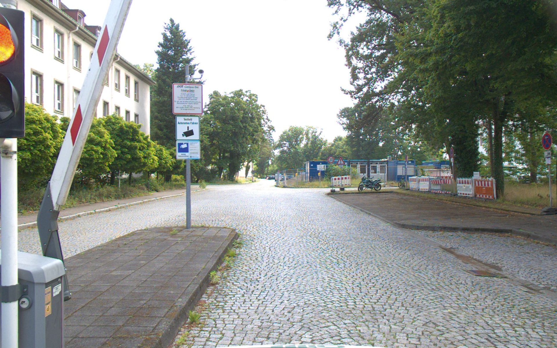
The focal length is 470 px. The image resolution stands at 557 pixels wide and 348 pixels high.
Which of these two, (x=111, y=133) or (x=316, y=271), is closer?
(x=316, y=271)

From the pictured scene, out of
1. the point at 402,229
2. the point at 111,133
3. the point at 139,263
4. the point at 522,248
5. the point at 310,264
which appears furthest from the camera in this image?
the point at 111,133

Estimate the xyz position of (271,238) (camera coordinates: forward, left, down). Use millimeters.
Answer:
(11617, 291, 1593)

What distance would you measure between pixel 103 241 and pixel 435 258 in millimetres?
7392

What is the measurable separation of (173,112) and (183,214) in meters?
7.18

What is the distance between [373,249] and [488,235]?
453 cm

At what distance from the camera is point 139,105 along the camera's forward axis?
5153 cm

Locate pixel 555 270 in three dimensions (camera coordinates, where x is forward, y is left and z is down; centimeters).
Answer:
(824, -479, 167)

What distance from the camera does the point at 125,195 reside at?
101 feet

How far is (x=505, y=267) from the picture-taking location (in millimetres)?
8920

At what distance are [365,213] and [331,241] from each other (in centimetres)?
950

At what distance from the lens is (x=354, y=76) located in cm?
4054

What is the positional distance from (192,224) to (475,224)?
8.50m

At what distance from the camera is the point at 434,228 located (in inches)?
570

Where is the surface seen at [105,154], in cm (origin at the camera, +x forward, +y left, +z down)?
(2572, 977, -90)

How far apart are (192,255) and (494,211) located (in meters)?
15.3

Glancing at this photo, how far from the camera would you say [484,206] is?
70.7 ft

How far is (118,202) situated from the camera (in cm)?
2678

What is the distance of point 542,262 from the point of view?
29.5 ft

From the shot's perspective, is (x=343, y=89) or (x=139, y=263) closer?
(x=139, y=263)

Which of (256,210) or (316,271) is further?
(256,210)

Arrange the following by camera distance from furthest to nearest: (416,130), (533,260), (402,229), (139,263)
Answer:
(416,130) → (402,229) → (533,260) → (139,263)

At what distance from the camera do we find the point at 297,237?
11912 millimetres
